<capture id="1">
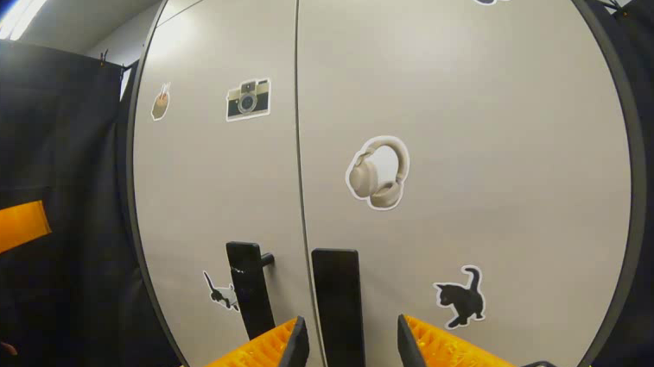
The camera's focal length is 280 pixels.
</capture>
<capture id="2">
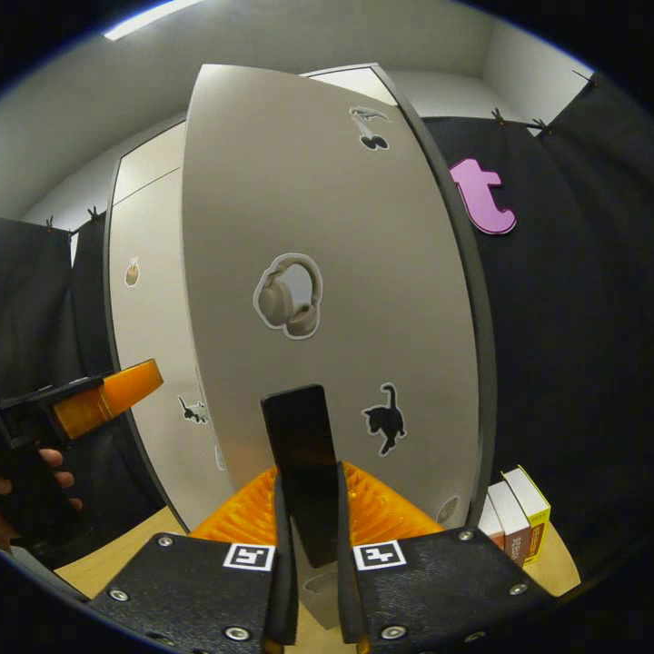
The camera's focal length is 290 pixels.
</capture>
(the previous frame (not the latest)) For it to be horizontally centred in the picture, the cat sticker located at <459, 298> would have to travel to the left.
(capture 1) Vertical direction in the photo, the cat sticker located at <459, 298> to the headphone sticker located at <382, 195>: up.
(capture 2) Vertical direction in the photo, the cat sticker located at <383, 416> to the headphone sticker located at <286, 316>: up.
